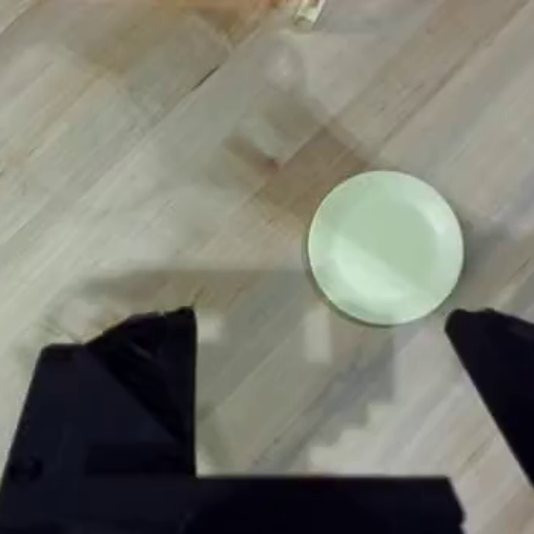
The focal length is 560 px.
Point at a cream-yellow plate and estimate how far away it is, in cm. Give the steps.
Location: (384, 248)
Endpoints: (305, 247), (464, 247)
Span in the image = 464 − 305 = 159 px
True span ≈ 11.7 cm
Depth = focal length × true span / span in the image = 560 × 11.7 / 159 = 41.2 cm
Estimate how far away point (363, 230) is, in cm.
41.6
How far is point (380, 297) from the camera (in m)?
0.413
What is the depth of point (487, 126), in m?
0.429
